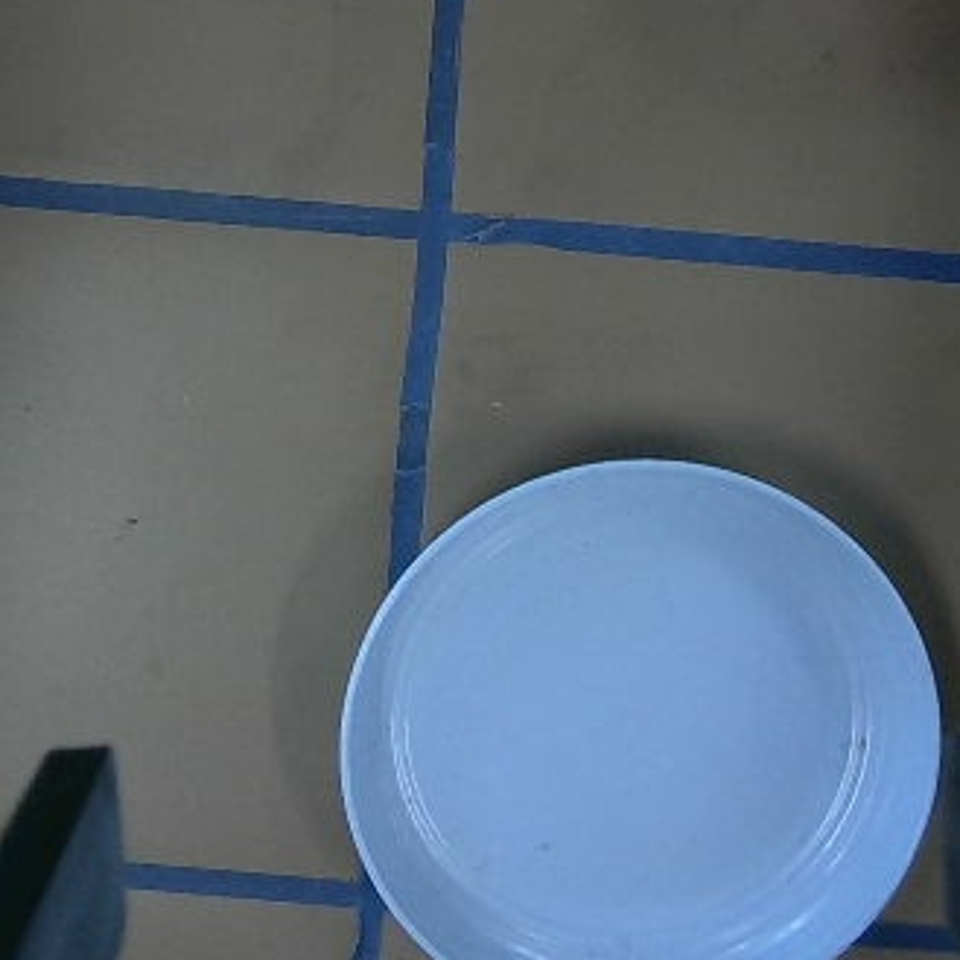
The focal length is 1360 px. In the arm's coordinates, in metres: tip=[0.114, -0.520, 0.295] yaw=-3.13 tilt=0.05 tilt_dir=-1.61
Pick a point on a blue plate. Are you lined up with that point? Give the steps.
Blue plate: at (640, 728)
Where the gripper would land: (459, 400)
Error right in the picture ≈ 0.060 m
Error up in the picture ≈ -0.117 m
Picture right, in the arm's axes = (cos(yaw), sin(yaw)) = (cos(-3.13), sin(-3.13)) = (-1.000, -0.012)
Picture up, in the arm's axes = (-sin(yaw), cos(yaw)) = (0.012, -1.000)
Move = error right × picture right + error up × picture up = 0.060 × (-1.000, -0.012) + (-0.117) × (0.012, -1.000) = (-0.061, 0.116) m
New position = tip + move = (0.114, -0.520) + (-0.061, 0.116) = (0.053, -0.404) m
Length of the move = √((-0.061)² + 0.116²) = 0.131 m
Lined up (within 0.02 m)? 0.131 ≥ 0.02, so no
